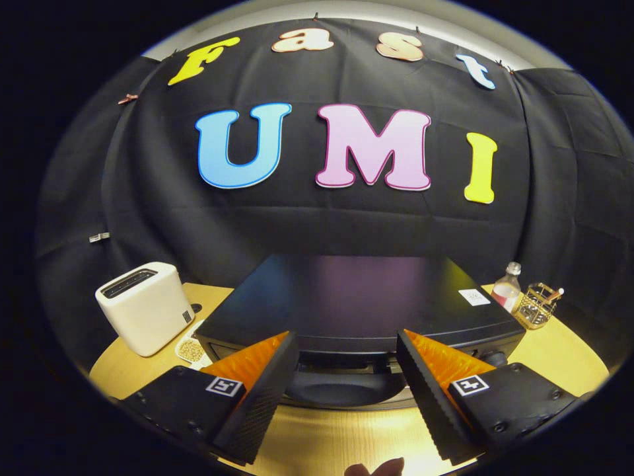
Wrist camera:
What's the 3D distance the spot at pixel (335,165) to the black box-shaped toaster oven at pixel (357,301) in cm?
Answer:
52.4 centimetres
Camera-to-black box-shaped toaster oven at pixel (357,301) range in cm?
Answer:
22.8 centimetres
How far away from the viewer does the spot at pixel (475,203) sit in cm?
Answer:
63.2 centimetres
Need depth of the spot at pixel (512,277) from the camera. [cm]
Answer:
28.3 centimetres
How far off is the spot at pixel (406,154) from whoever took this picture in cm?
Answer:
60.5 centimetres
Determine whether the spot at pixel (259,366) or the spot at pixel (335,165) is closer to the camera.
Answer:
the spot at pixel (259,366)
